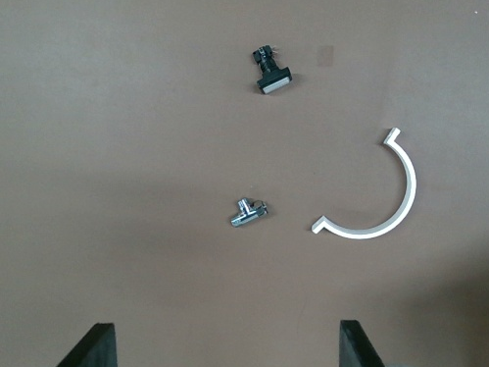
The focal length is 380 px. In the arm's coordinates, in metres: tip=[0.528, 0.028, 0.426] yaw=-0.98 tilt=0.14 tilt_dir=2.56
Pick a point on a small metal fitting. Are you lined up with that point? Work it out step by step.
Small metal fitting: at (254, 211)
Where the gripper would land: (282, 187)
Error right in the image ≈ -0.044 m
Error up in the image ≈ -0.035 m
Image right, in the arm's axes = (cos(yaw), sin(yaw)) = (cos(-0.98), sin(-0.98)) = (0.557, -0.830)
Image up, in the arm's axes = (-sin(yaw), cos(yaw)) = (0.830, 0.557)
Move = error right × image right + error up × image up = -0.044 × (0.557, -0.830) + (-0.035) × (0.830, 0.557) = (-0.054, 0.017) m
New position = tip + move = (0.528, 0.028) + (-0.054, 0.017) = (0.474, 0.045) m
Length of the move = √((-0.054)² + 0.017²) = 0.057 m
Lined up (within 0.02 m)? 0.057 ≥ 0.02, so no
